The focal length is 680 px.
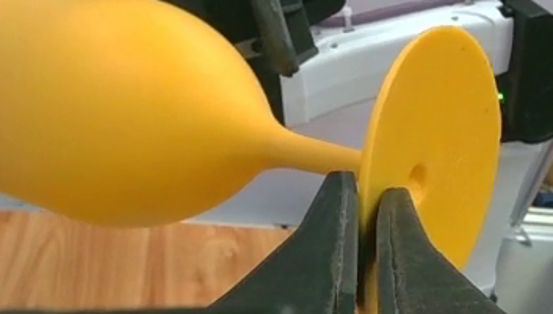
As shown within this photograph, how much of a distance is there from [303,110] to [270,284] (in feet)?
1.197

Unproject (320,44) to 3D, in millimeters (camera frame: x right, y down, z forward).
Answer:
(30, -75, 450)

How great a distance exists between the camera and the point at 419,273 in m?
0.090

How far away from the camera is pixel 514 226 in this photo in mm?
1047

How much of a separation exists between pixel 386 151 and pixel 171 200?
7.4 cm

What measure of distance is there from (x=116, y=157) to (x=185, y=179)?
1.9 centimetres

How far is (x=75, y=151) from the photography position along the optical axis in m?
0.189

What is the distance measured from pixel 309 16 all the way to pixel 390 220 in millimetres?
332

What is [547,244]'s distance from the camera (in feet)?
3.385

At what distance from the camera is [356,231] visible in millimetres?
108

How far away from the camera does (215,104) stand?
0.189m

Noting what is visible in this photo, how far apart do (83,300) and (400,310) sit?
2.378ft

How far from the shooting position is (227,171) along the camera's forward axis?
18.6cm

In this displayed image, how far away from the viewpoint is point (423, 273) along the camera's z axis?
9.0cm

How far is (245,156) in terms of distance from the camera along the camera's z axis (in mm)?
183

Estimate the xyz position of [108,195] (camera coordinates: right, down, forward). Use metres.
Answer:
(-0.044, 0.010, 0.190)

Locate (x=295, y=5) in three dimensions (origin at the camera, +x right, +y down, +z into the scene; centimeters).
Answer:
(1.0, -7.3, 32.3)
